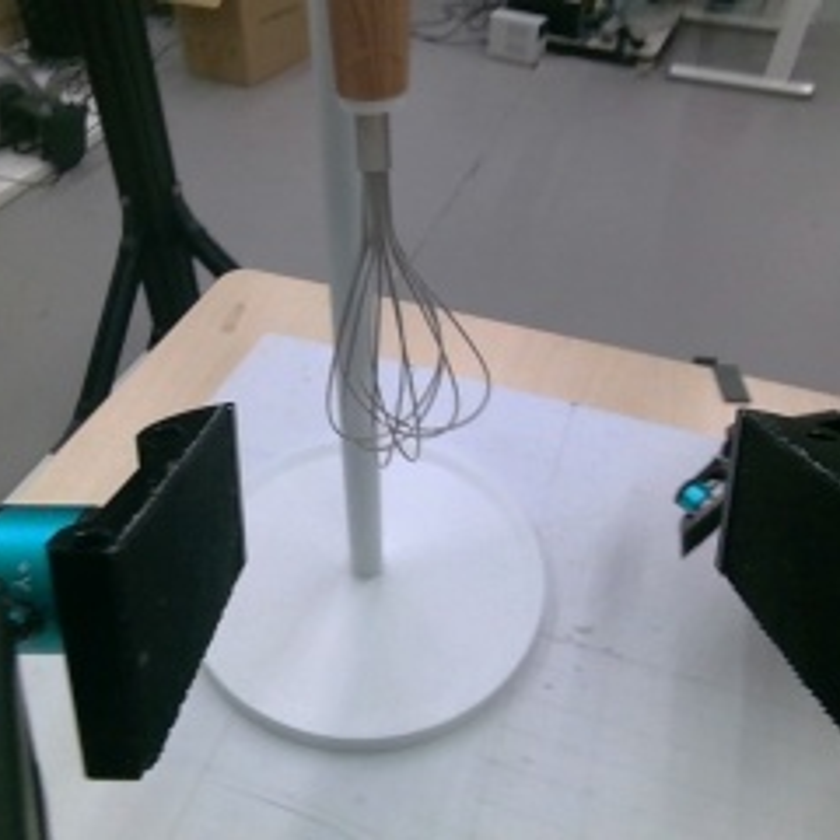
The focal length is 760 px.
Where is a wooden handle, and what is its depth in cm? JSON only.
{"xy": [386, 64], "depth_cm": 20.8}
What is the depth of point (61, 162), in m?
2.059
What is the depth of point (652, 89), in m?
2.632
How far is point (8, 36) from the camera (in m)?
2.723
